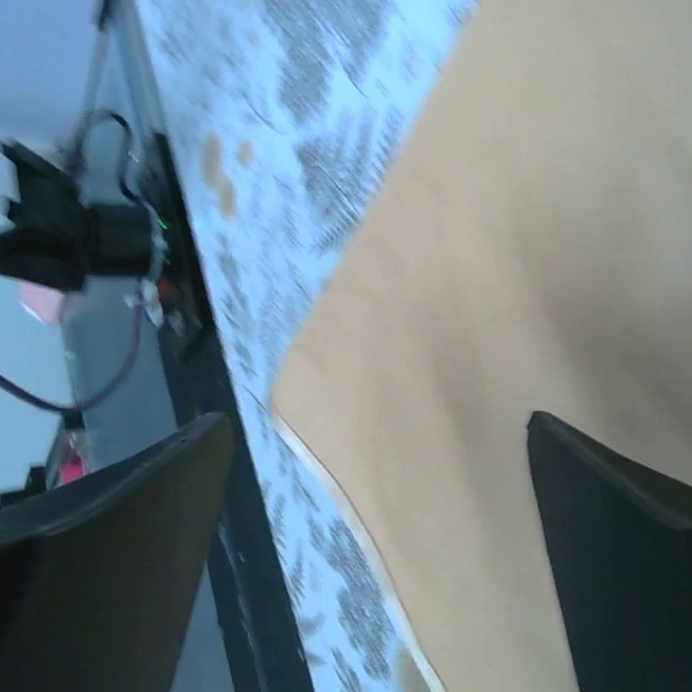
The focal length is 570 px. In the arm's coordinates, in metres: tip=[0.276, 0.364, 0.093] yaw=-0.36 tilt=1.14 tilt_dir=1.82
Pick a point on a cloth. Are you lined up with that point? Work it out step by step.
Cloth: at (599, 244)
Where the gripper would land, going straight down: (546, 404)
Error right in the image ≈ 0.020 m
Error up in the image ≈ 0.052 m
Image right, in the arm's axes = (cos(yaw), sin(yaw)) = (cos(-0.36), sin(-0.36)) = (0.936, -0.352)
Image up, in the arm's axes = (-sin(yaw), cos(yaw)) = (0.352, 0.936)
Move = error right × image right + error up × image up = 0.020 × (0.936, -0.352) + 0.052 × (0.352, 0.936) = (0.037, 0.042) m
Target = tip + move = (0.276, 0.364) + (0.037, 0.042) = (0.313, 0.406) m
Length of the move = √(0.037² + 0.042²) = 0.056 m
Lined up (within 0.02 m)? 0.056 ≥ 0.02, so no
